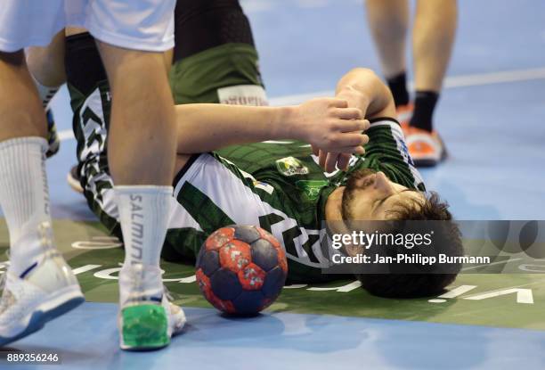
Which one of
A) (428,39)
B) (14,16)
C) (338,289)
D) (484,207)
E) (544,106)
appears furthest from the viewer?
(544,106)

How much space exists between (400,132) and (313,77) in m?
7.58

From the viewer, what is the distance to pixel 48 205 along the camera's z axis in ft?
14.8

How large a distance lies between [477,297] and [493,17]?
43.7 feet

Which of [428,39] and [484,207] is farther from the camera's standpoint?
[428,39]

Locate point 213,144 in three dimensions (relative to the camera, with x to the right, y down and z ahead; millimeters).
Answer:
(-179, -121, 5863)

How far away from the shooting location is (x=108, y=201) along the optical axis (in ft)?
22.9

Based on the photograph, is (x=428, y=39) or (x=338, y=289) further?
(x=428, y=39)

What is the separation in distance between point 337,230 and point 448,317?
69cm

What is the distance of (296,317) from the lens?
17.6ft

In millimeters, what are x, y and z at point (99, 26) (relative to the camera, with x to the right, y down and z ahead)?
(-384, -351, 4297)

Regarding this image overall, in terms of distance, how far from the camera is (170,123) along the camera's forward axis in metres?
4.48

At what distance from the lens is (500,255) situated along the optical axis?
6.72m

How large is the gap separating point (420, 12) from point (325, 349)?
5762mm

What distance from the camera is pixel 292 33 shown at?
1831 centimetres

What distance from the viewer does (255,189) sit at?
20.2 ft

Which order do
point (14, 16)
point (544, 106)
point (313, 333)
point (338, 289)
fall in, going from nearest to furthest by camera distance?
point (14, 16) → point (313, 333) → point (338, 289) → point (544, 106)

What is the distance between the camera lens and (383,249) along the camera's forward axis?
5.53m

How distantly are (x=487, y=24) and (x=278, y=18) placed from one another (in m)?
2.36

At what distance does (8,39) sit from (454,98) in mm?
9178

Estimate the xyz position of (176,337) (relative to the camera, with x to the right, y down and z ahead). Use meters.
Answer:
(-0.25, 0.39, 4.97)

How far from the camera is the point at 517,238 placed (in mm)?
7344

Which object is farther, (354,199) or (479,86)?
(479,86)
